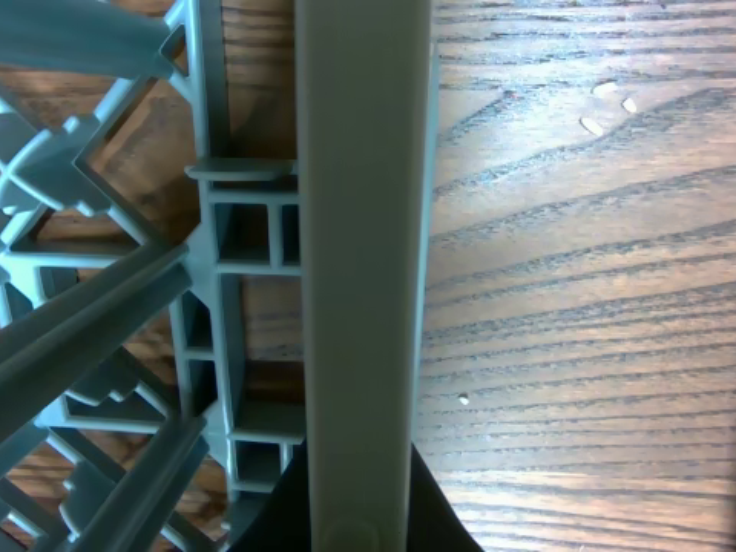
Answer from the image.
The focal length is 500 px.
the surface at (454, 384) depth	16 cm
depth to the surface at (525, 387)	16 cm
larger camera distance the surface at (195, 496) or the surface at (511, 121)	the surface at (195, 496)
d(the surface at (709, 140), the surface at (511, 121))	5 cm
the surface at (272, 324) camera range	16 cm
the surface at (678, 318) depth from viewpoint	15 cm
measured depth of the surface at (709, 140)	13 cm
